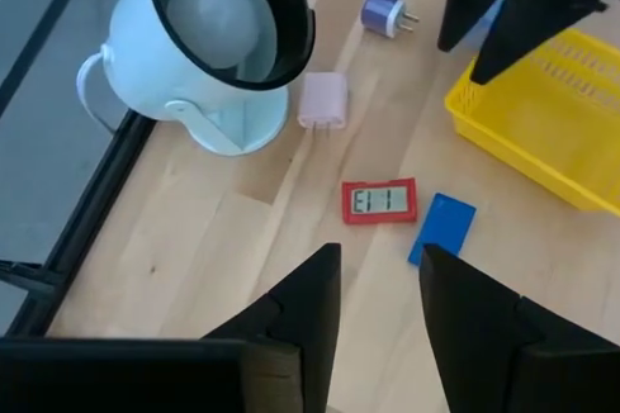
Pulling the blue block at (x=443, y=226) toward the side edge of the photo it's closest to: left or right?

right

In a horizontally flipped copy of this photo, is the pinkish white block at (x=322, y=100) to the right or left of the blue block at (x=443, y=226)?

right

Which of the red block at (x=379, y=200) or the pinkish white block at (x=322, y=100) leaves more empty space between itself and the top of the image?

the red block

